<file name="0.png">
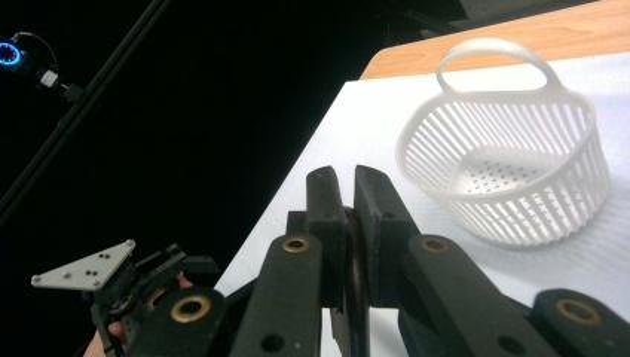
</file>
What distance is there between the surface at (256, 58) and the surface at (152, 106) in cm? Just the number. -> 41.1
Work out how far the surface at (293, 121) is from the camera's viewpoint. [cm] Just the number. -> 134.6
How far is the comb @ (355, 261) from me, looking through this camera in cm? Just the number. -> 8.7
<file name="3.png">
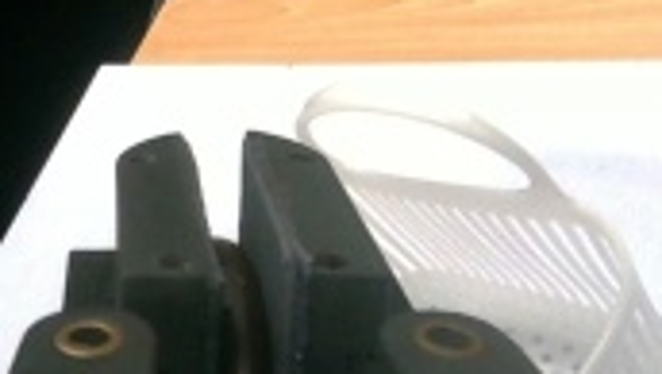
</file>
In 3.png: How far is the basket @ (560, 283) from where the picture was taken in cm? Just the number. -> 31.9
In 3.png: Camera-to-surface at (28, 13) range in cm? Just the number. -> 131.2
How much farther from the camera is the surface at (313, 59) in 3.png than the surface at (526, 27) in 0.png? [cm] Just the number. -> 13.0
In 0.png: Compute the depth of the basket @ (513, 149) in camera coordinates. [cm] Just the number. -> 29.9
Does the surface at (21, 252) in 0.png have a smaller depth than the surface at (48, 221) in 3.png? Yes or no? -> No.
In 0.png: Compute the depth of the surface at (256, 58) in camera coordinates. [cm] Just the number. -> 121.1
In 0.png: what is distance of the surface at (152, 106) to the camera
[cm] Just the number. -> 104.7
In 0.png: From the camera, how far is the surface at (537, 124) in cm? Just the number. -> 24.7
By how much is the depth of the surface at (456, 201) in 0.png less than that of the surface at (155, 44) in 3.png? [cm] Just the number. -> 42.2
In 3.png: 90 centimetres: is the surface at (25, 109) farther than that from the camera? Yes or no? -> Yes.
